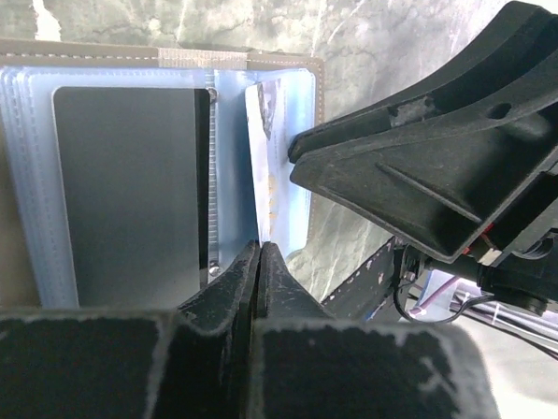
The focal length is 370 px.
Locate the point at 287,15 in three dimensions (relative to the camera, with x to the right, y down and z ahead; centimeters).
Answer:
(0.4, -8.8, 16.4)

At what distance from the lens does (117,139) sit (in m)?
0.11

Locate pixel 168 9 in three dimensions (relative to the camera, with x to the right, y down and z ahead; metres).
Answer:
(-0.036, -0.066, 0.119)

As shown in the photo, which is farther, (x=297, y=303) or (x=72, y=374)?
(x=297, y=303)

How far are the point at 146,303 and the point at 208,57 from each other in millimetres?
93

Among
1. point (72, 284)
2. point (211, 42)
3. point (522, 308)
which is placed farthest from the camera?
point (522, 308)

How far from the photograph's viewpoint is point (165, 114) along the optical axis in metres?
0.12

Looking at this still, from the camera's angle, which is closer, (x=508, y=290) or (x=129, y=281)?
(x=129, y=281)

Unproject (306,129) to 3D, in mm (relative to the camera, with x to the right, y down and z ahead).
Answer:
(14, -41, 190)

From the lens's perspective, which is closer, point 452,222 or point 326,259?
point 452,222

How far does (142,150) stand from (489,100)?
0.13m

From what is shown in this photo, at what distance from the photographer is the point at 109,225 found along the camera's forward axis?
0.11 m

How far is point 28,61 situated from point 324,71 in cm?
14.2

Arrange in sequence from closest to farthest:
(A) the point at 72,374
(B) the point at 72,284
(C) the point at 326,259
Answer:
(A) the point at 72,374
(B) the point at 72,284
(C) the point at 326,259

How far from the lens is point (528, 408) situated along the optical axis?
0.90m

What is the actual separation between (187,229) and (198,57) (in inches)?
2.48

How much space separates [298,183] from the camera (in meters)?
0.16

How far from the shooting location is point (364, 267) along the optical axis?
0.31 metres

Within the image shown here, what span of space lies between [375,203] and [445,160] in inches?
1.32

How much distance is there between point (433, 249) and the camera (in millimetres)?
163

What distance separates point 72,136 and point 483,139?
14.5 cm

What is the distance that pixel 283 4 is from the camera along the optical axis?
160 mm

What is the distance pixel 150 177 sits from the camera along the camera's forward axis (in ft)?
0.39
